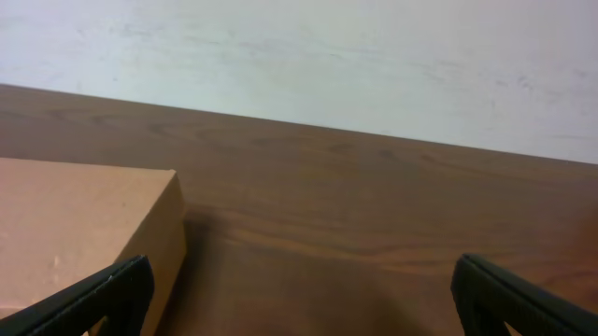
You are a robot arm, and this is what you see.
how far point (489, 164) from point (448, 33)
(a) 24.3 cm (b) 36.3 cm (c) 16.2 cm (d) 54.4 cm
a
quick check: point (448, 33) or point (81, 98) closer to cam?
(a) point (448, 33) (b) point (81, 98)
a
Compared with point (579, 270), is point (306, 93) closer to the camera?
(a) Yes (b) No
b
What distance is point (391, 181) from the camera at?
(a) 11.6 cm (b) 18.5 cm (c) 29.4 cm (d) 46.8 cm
d
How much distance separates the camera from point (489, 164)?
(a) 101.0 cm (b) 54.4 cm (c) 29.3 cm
b
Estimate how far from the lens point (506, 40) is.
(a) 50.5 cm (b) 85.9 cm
a
